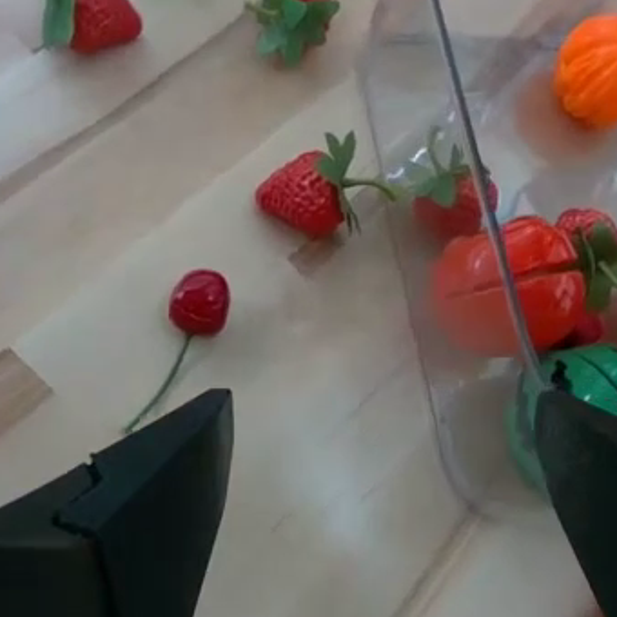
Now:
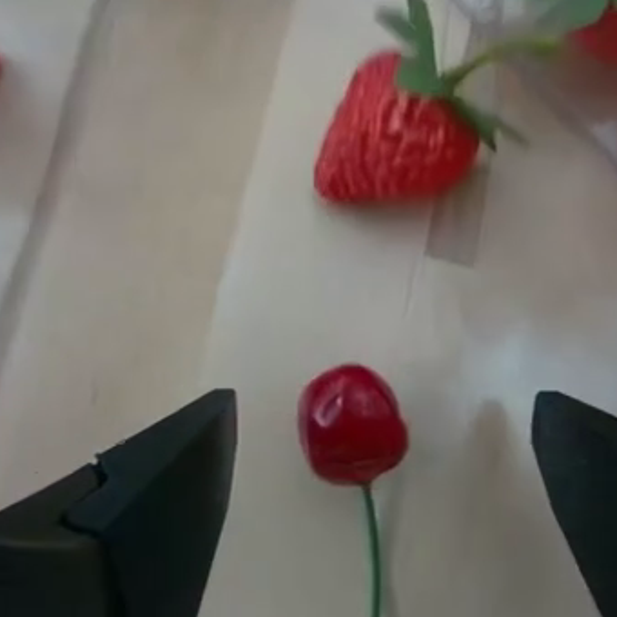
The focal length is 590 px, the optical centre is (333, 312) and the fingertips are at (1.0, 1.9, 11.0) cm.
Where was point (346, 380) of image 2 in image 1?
[211, 278]
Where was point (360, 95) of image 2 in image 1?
[299, 162]
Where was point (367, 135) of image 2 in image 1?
[291, 180]
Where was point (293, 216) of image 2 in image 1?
[235, 200]
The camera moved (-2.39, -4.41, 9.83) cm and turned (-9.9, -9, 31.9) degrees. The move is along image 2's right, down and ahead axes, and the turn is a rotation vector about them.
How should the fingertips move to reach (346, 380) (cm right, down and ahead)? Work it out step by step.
Match in image 1: (211, 278)
Lens distortion: small
Corrected for the turn = (211, 278) rotated by (9.9, 9, -31.9) degrees = (273, 226)
Parallax in y = 226 - 380 = -154 px
Pixels from centre = 226 - 312 = -86 px
Depth = (focal length · move down - pixels from centre · move ahead) / parallax = (590 · (-4.41) - (-86) · 9.83) / (-154) = (-2601.9 - (-845.38)) / (-154) = -1756.52 / (-154) = 11.4 cm
Right of the camera = (x - centre x) · depth / focal length = (346 - 333) · 11.4 / 590 = 0.3 cm
Down from the camera = (y - centre y) · depth / focal length = (380 - 312) · 11.4 / 590 = 1.3 cm
Offset = (right, down, depth) - fingertips = (0.3, 1.3, 11.4) - (1.0, 1.9, 11.0) = (-0.7, -0.6, 0.4) cm
Between the fingers? maybe
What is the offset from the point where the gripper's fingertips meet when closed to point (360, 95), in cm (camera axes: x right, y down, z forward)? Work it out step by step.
Match in image 1: (299, 162)
Lens distortion: small
Corrected for the turn = (299, 162) rotated by (9.9, 9, -31.9) degrees = (281, 72)
Parallax in x = 281 - 360 = -79 px
Pixels from centre = 281 - 333 = -52 px
Depth = (focal length · move right - pixels from centre · move ahead) / parallax = (590 · (-2.39) - (-52) · 9.83) / (-79) = (-1410.1 - (-511.16)) / (-79) = -898.94 / (-79) = 11.4 cm
Right of the camera = (x - centre x) · depth / focal length = (360 - 333) · 11.4 / 590 = 0.5 cm
Down from the camera = (y - centre y) · depth / focal length = (95 - 312) · 11.4 / 590 = -4.2 cm
Offset = (right, down, depth) - fingertips = (0.5, -4.2, 11.4) - (1.0, 1.9, 11.0) = (-0.5, -6.1, 0.4) cm
Between the fingers? no
